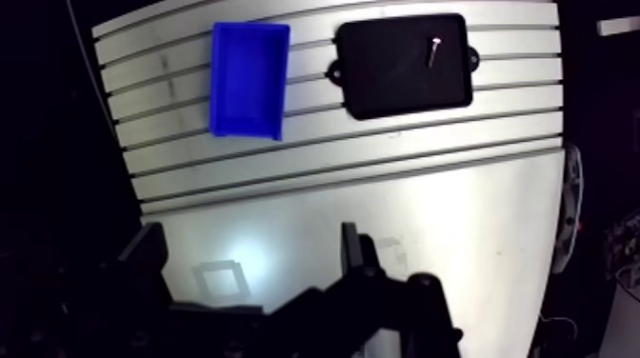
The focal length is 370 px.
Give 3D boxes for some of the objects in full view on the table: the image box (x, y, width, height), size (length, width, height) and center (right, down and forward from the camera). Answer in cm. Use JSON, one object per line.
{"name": "blue plastic bin", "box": [210, 23, 80, 117], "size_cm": [16.2, 10.2, 7.0], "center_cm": [-9.8, -14.1, 50.5]}

